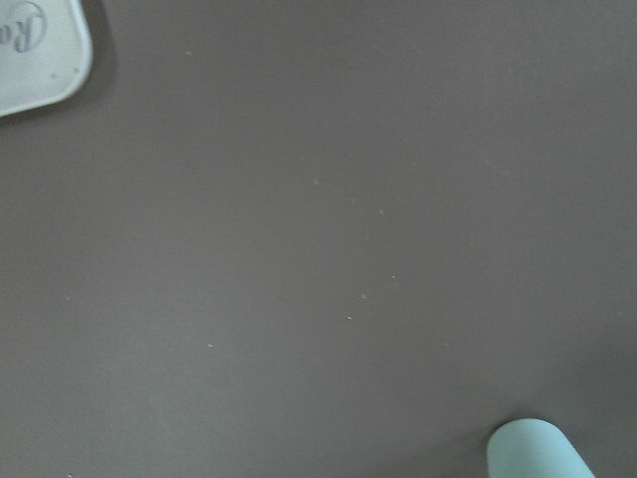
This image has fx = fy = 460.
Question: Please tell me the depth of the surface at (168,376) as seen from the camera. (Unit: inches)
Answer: 14.4 in.

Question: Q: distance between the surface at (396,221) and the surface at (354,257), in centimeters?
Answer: 3.7 cm.

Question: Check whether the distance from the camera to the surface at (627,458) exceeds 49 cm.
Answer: No.

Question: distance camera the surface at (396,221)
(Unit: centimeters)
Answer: 29.6 cm.

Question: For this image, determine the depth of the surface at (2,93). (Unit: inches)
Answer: 11.5 in.

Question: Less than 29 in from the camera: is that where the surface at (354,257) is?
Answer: Yes.

